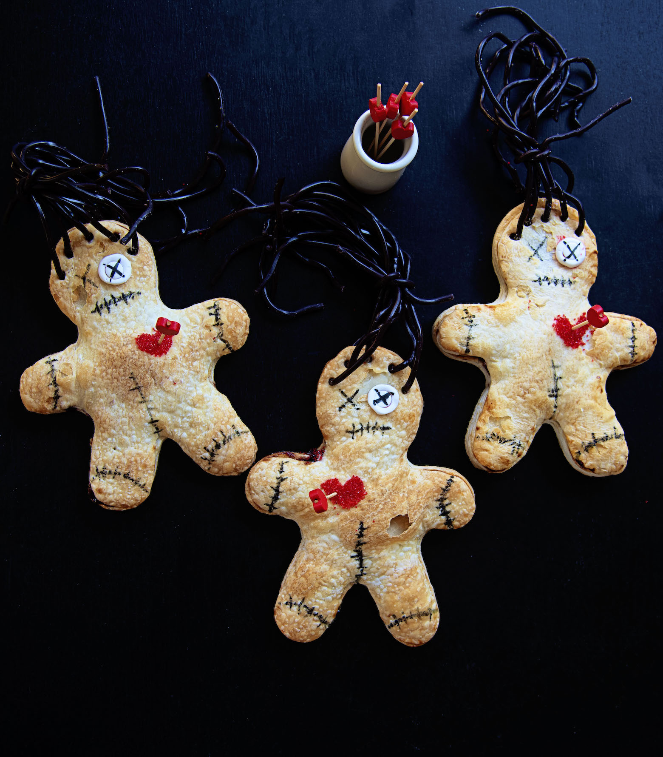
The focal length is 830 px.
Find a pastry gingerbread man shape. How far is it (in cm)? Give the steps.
Pixel: (362, 505)
Edge pixels: (316, 637), (378, 349)
Apparent size = sqrt((378 - 316)^2 + (637 - 349)^2) = 295 px
Real size: about 14.1 cm
Depth = focal length * real size / apparent size = 830 * 14.1 / 295 = 39.7 cm
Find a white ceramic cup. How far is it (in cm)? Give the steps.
Pixel: (370, 167)
Edge pixels: (341, 159), (411, 162)
Apparent size = sqrt((411 - 341)^2 + (162 - 159)^2) = 70 px
Real size: about 3.4 cm
Depth = focal length * real size / apparent size = 830 * 3.4 / 70 = 40.3 cm
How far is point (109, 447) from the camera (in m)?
0.396
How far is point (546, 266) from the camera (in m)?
0.415
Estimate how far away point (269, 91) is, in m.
0.420
